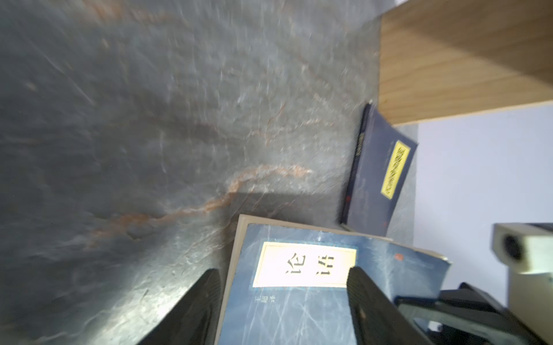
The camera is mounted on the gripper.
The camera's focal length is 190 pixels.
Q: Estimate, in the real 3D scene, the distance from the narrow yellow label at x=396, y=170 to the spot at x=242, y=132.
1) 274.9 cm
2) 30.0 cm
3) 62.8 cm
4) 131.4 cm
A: 2)
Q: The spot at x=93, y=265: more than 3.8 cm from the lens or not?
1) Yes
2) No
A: 1)
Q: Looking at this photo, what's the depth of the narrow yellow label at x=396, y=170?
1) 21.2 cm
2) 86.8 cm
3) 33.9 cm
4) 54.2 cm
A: 3)
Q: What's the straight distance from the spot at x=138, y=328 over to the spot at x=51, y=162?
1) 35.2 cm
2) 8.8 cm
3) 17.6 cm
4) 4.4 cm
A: 2)
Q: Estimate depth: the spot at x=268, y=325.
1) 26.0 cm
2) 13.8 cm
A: 2)
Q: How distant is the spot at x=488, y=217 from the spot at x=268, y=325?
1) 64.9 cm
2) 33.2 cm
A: 1)
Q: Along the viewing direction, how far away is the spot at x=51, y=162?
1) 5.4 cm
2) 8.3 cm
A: 2)
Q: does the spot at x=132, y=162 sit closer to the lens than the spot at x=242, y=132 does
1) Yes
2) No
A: 1)
